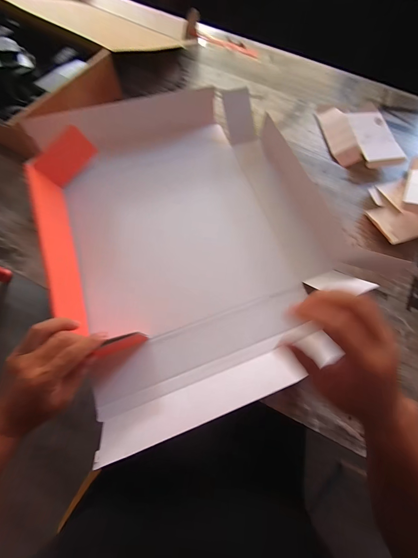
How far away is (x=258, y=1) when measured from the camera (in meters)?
0.90

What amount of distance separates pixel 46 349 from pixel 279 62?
807 mm

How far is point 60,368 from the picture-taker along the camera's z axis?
0.982ft

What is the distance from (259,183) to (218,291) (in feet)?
0.80

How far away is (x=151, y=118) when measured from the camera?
538mm

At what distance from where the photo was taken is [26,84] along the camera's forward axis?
0.55 metres

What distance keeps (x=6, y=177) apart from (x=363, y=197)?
2.554 feet

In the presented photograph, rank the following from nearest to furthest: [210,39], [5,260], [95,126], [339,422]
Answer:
1. [339,422]
2. [5,260]
3. [95,126]
4. [210,39]

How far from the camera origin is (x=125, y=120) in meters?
0.52

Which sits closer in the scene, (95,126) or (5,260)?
(5,260)

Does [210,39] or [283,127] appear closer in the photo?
[283,127]

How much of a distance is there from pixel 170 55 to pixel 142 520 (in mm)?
982

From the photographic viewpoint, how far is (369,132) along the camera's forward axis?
1.697 ft

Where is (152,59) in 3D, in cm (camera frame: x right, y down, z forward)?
(-12.9, -51.1, 60.9)

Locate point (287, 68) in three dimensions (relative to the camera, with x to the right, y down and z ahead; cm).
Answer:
(20.0, -52.5, 63.0)

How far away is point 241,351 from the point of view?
0.38m

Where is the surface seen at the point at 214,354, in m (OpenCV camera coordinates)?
(0.010, 0.121, 0.391)

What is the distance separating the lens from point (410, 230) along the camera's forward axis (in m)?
0.43

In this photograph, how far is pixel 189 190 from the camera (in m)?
0.51

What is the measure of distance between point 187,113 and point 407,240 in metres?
0.50

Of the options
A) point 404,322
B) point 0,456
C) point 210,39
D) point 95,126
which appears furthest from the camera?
point 210,39

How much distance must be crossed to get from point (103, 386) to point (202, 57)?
780 mm
